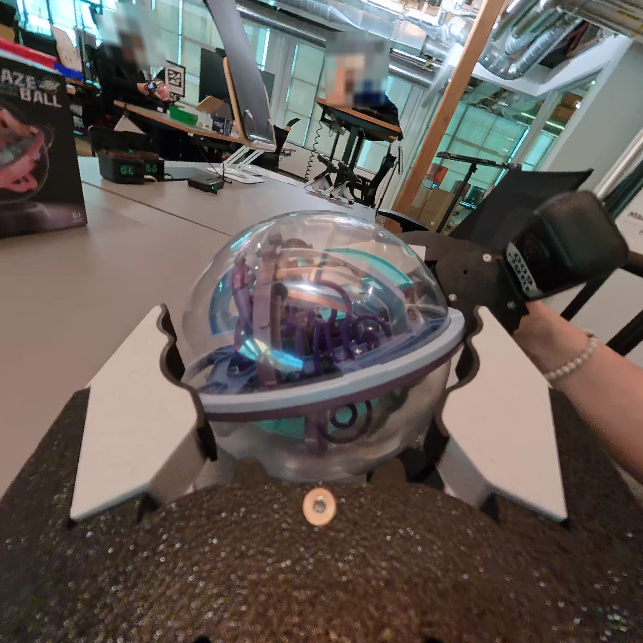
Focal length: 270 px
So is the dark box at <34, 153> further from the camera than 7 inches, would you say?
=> yes
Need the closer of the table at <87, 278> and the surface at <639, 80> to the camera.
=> table at <87, 278>
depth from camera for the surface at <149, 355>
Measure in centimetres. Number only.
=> 9.1
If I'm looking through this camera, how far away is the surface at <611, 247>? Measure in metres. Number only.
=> 0.121
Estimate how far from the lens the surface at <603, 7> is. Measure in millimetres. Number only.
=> 2101
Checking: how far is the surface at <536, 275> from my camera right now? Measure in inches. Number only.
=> 6.5
